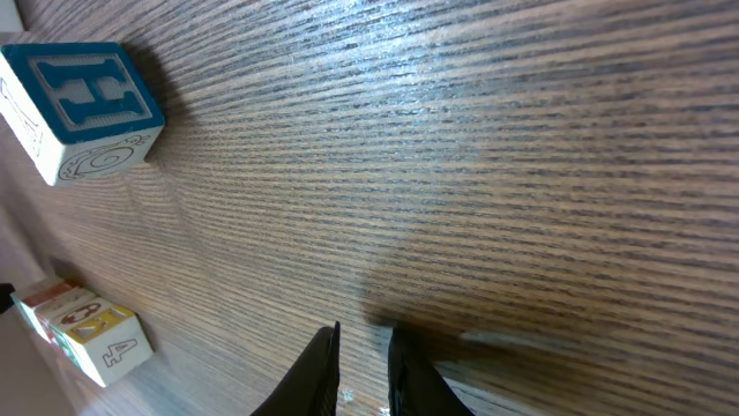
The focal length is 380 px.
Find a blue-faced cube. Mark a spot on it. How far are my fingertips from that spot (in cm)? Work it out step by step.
Where the fingertips would meet: pixel (365, 344), depth ≈ 9.5 cm
Blue-faced cube: pixel (77, 108), depth ≈ 10.2 cm
Forward = object depth − fingertip depth = 10.2 − 9.5 = 0.7 cm
Right of the fingertips ≈ -7.9 cm
Down from the fingertips ≈ -6.2 cm
Total distance = √(forward² + right² + down²) = √(0.7² + (-7.9)² + (-6.2)²) = 10.1 cm
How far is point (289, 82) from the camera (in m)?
0.084
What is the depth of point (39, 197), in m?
0.228
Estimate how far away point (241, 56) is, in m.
0.089
